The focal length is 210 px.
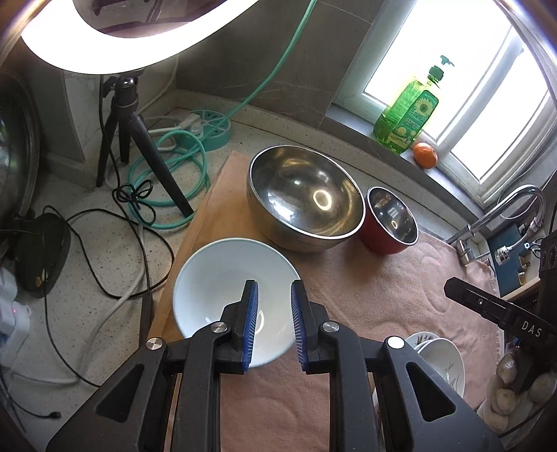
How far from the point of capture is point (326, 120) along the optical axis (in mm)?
416

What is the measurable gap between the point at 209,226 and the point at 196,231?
0.057ft

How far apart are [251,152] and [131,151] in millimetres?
238

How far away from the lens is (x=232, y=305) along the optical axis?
96 mm

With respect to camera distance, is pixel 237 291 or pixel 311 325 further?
pixel 237 291

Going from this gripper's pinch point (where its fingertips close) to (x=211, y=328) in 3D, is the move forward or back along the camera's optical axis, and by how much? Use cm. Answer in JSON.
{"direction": "back", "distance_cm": 5.3}

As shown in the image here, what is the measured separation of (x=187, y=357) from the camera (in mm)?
60

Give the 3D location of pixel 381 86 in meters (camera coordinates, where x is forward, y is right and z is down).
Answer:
(0.420, 0.285, -0.386)

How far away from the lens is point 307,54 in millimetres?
300

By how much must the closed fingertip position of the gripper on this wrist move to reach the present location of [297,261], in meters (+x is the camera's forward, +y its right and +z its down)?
(0.130, 0.029, 0.003)

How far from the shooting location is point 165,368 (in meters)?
0.058

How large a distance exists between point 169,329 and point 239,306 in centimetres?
13.5

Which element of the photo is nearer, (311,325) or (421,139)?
(311,325)

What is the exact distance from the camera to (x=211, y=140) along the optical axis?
348 mm

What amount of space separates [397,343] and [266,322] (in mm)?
142

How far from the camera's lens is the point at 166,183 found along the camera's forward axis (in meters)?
0.234

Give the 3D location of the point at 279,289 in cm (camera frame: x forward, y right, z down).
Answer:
(19.1, 0.5, 5.3)

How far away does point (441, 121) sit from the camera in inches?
16.94

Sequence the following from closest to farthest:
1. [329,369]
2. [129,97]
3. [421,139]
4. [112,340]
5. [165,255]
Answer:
1. [329,369]
2. [129,97]
3. [112,340]
4. [165,255]
5. [421,139]

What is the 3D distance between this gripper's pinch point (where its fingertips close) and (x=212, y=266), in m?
0.072

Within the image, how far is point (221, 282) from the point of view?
0.186 metres

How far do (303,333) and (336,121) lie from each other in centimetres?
45.6

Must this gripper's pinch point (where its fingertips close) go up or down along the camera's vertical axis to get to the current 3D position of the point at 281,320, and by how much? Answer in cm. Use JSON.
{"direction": "down", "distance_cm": 4.5}

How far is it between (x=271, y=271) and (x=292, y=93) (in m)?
0.374

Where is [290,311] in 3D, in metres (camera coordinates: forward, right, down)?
(0.180, 0.014, 0.072)

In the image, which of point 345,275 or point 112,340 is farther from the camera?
point 345,275

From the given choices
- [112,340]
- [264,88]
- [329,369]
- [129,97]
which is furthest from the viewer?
[264,88]
